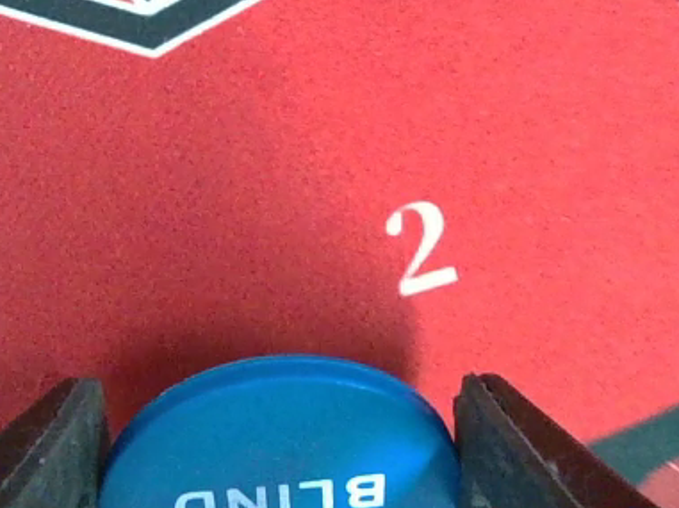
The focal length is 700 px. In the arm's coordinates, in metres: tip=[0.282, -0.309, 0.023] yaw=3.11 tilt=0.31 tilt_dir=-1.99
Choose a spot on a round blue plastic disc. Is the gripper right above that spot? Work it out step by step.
Round blue plastic disc: at (269, 475)
Where the gripper would land: (276, 421)
Offset right in the picture ≈ -0.002 m
Offset up in the picture ≈ -0.004 m
Picture right, in the arm's axes = (cos(yaw), sin(yaw)) = (cos(3.11), sin(3.11)) = (-1.000, 0.032)
Picture up, in the arm's axes = (-sin(yaw), cos(yaw)) = (-0.032, -1.000)
Move = offset right · picture right + offset up · picture up = -0.002 · (-1.000, 0.032) + (-0.004) · (-0.032, -1.000) = (0.002, 0.004) m
Target = tip + move = (0.282, -0.309) + (0.002, 0.004) = (0.284, -0.305) m
Length of the move = √(0.002² + 0.004²) = 0.004 m
Lined up (within 0.02 m)? 0.004 < 0.02, so yes
